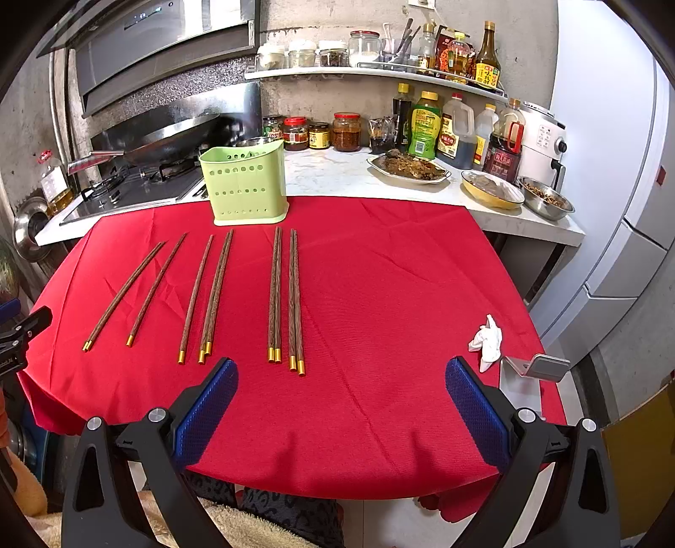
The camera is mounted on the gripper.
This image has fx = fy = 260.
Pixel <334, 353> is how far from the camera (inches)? 10.8 inches
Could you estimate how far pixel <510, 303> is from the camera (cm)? 32.6 centimetres
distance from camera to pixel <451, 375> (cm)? 10.5 centimetres
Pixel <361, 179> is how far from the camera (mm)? 607 millimetres
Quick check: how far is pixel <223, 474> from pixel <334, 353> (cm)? 17.3 centimetres
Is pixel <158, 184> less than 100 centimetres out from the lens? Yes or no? Yes
